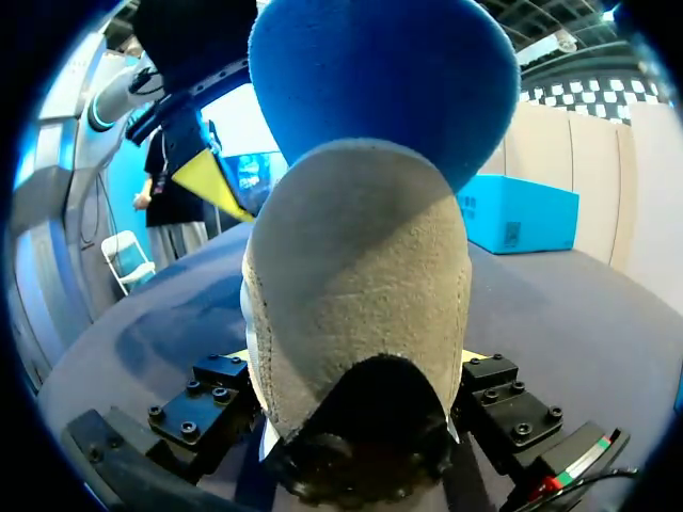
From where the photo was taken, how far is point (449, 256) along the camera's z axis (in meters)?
0.062

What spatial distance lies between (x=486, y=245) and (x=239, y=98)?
1.882m

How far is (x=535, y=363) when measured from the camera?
120 millimetres

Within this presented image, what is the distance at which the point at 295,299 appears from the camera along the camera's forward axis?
2.25 inches

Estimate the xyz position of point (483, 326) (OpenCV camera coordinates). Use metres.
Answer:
(0.115, 0.058, 0.174)

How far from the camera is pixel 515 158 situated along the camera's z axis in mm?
1647

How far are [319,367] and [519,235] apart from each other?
1.410 ft

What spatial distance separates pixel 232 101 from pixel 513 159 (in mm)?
2586

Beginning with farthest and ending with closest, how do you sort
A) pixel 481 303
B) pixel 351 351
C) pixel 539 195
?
pixel 539 195 > pixel 481 303 > pixel 351 351

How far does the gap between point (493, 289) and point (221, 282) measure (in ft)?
1.199

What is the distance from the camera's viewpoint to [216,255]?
405 millimetres

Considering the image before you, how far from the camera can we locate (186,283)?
0.912ft

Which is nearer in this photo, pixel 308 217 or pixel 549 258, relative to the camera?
pixel 308 217

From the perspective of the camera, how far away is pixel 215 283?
0.914 feet

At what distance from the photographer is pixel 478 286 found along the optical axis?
0.248 meters

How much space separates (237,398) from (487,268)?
1.109ft

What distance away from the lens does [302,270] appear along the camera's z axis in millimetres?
57

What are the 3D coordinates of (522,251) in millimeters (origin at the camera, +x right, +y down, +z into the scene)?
(322, -22, 352)

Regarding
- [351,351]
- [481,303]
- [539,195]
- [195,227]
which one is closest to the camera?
[351,351]

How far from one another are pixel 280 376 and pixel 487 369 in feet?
0.251

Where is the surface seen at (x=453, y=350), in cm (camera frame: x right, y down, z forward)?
(3.1, 2.8, 6.3)

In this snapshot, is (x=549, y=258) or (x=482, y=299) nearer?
(x=482, y=299)

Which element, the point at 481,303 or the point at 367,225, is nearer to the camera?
the point at 367,225
